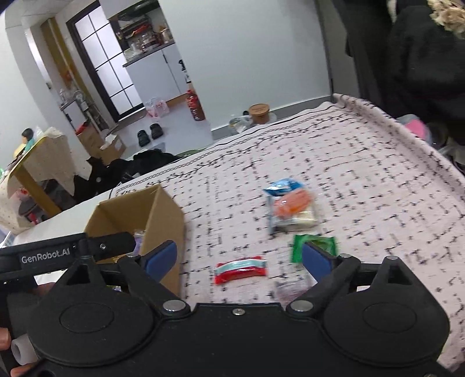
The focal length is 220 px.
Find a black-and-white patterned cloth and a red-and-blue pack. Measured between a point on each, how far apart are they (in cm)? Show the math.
Black-and-white patterned cloth: pixel (363, 188), depth ~ 30.4 cm
Red-and-blue pack: pixel (240, 269), depth ~ 27.6 cm
Gap in the image plane ~ 22.4 cm
Depth gap = 30.4 - 27.6 = 2.8 cm
Straight-line distance = sqrt(gap in the image plane**2 + depth gap**2) = sqrt(22.4**2 + 2.8**2) = 22.6 cm
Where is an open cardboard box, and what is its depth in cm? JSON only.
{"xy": [171, 220], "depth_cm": 32.5}
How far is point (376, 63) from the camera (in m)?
0.321
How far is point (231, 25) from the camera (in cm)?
103.8
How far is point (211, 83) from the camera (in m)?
1.295
